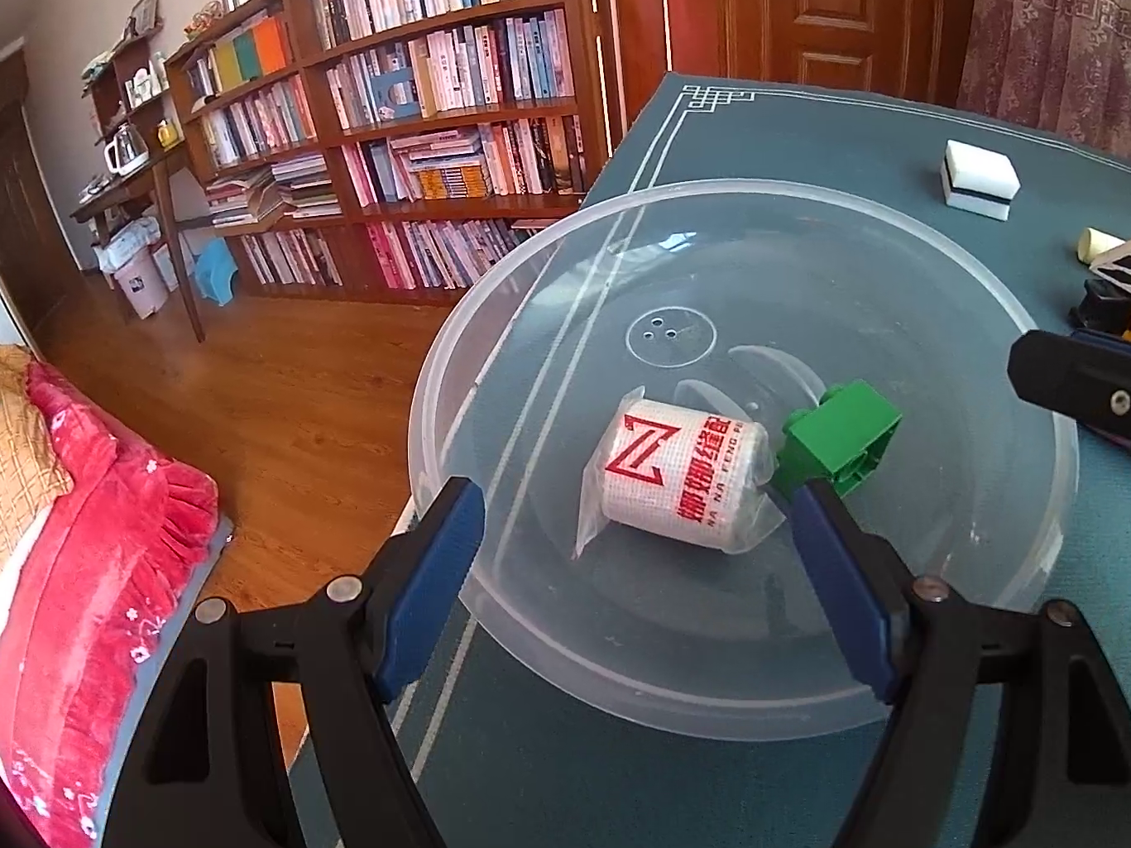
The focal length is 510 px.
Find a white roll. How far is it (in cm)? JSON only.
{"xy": [689, 478], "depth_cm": 12.0}
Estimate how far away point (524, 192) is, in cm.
122.4
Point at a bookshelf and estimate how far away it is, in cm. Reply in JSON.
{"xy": [416, 118], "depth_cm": 109.9}
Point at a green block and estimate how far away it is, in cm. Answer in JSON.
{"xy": [842, 437], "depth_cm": 13.1}
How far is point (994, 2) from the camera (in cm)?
55.8
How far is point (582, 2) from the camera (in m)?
0.834
